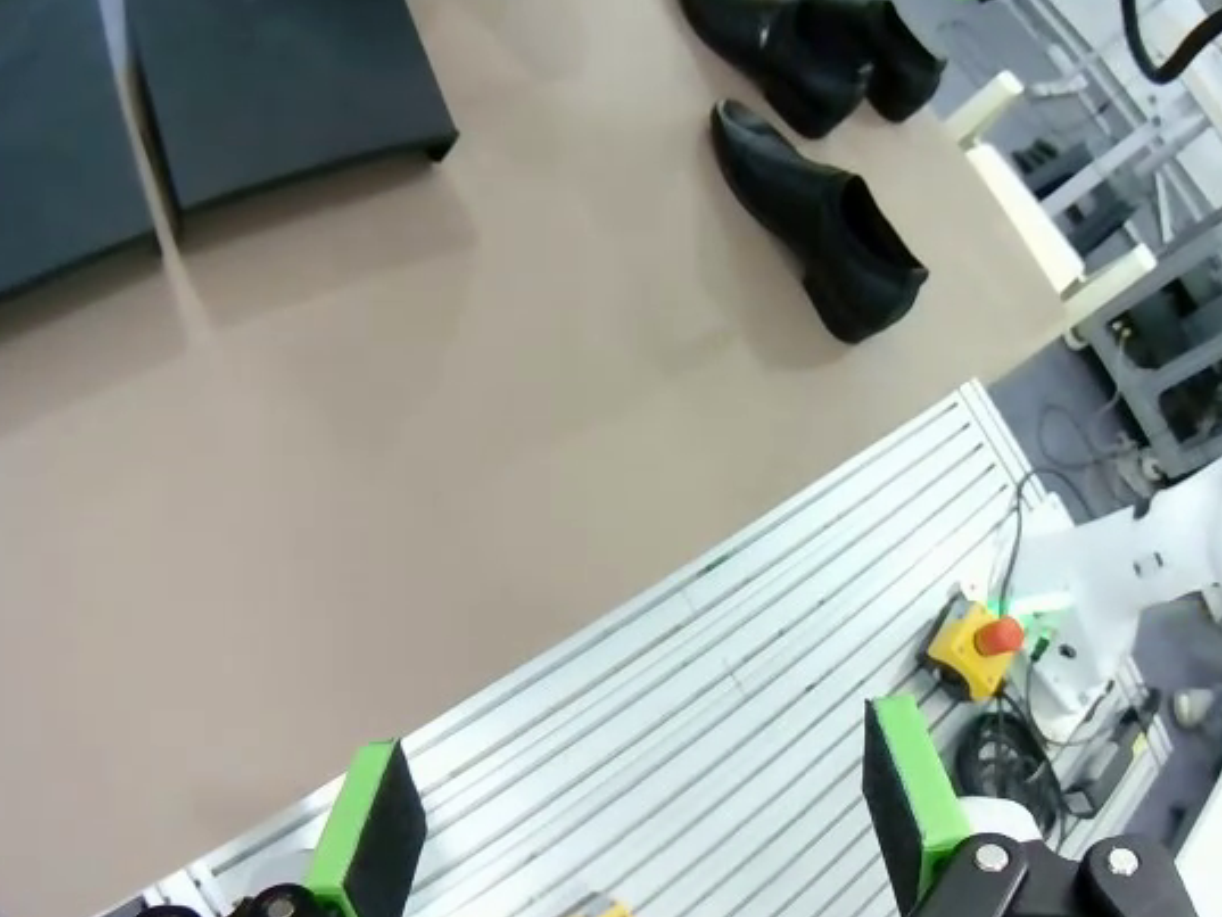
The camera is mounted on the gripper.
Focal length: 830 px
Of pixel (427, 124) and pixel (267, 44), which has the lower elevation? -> pixel (427, 124)
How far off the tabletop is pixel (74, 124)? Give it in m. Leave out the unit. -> 0.09
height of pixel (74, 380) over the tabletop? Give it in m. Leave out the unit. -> 0.00
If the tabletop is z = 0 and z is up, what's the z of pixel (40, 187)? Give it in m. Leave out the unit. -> 0.08
